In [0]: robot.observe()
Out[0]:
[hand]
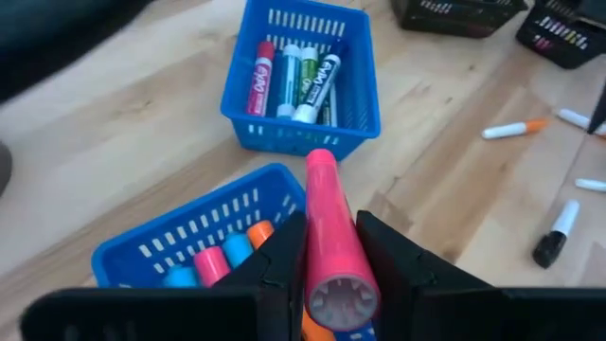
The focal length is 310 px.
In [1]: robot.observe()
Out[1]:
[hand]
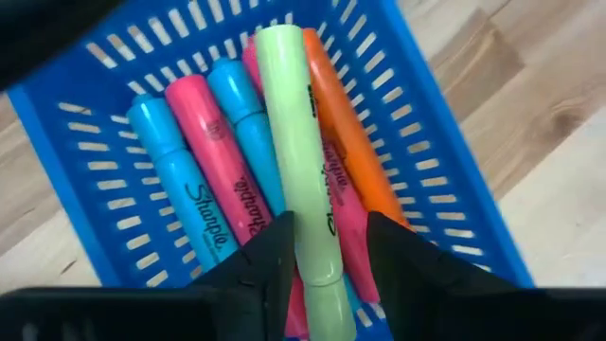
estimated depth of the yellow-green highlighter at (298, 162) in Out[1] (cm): 10.4
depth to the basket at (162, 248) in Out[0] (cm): 17.4
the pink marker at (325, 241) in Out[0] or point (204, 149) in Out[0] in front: pink marker at (325, 241) in Out[0]
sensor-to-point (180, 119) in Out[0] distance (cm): 26.4
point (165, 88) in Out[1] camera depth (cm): 12.5
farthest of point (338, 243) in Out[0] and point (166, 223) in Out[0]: point (166, 223) in Out[0]
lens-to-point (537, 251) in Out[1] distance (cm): 15.7
